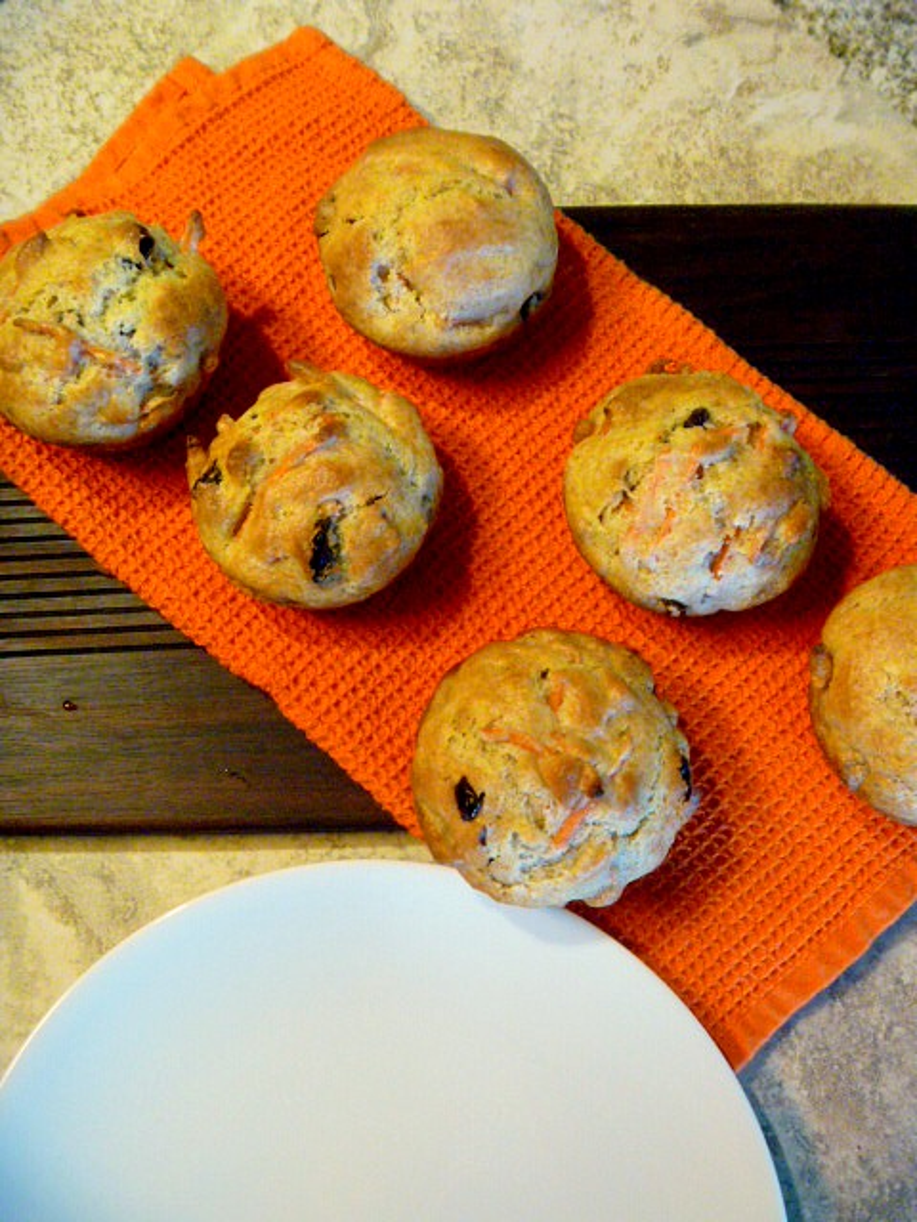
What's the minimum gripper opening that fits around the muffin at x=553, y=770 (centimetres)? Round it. 7cm
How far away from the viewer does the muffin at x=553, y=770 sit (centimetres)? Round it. 40cm
